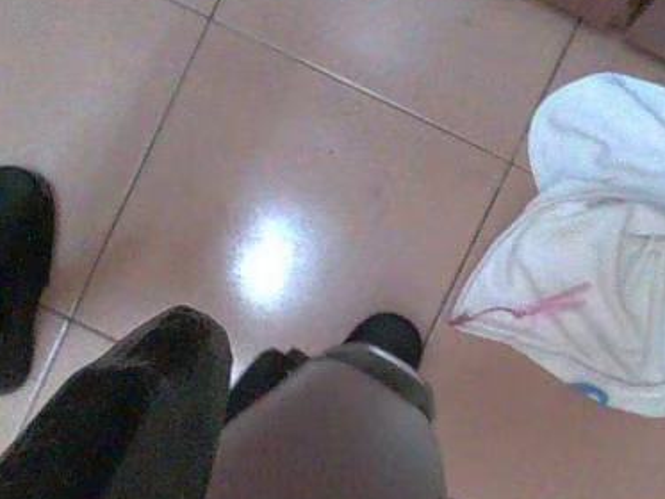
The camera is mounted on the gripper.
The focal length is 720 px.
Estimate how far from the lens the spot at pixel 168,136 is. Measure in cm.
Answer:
66.6 centimetres
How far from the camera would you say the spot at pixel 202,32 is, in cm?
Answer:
66.3 centimetres
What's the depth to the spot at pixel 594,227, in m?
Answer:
0.618 metres
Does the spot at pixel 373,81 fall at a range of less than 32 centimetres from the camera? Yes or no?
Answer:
no
